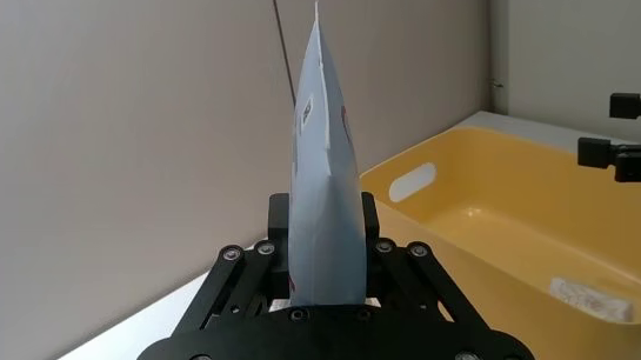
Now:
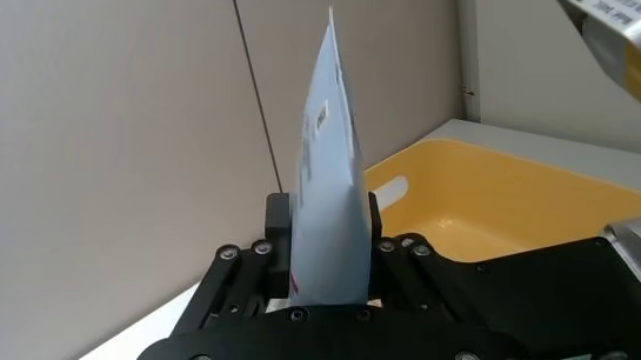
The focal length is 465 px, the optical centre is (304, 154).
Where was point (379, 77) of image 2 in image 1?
[408, 66]
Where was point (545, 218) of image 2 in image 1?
[574, 207]
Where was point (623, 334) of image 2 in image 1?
moved
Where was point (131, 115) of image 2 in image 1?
[171, 95]
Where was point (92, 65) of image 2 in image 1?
[136, 45]
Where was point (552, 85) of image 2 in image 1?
[583, 78]
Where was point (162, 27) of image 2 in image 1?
[203, 11]
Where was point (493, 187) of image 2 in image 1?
[522, 176]
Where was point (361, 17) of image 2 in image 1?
[393, 5]
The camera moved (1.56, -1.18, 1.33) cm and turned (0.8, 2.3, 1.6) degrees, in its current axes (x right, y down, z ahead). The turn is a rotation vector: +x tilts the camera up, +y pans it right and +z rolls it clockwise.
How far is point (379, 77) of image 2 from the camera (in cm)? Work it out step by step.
Same point in image 1: (408, 66)
Lens distortion: small
With the camera's turn undone = (408, 66) rotated by (-0.8, -2.3, -1.6) degrees = (386, 71)
Parallax in x = 386 - 379 = 7 px, too small to triangulate
Depth by eye ≈ 76.1 cm
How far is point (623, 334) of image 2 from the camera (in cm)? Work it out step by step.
Same point in image 1: it moved, so can't triangulate
Depth by eye ≈ 15.4 cm
